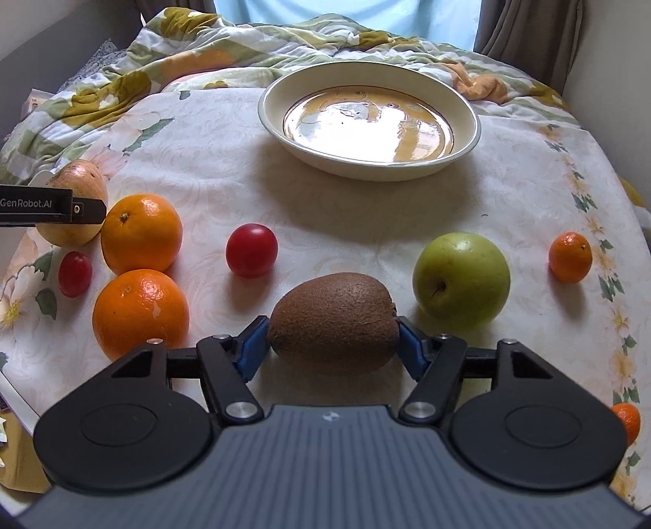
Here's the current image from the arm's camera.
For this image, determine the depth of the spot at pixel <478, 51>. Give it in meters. around 1.059 metres
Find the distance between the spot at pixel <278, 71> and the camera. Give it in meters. around 0.660 metres
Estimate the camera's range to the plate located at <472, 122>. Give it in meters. around 0.231 metres
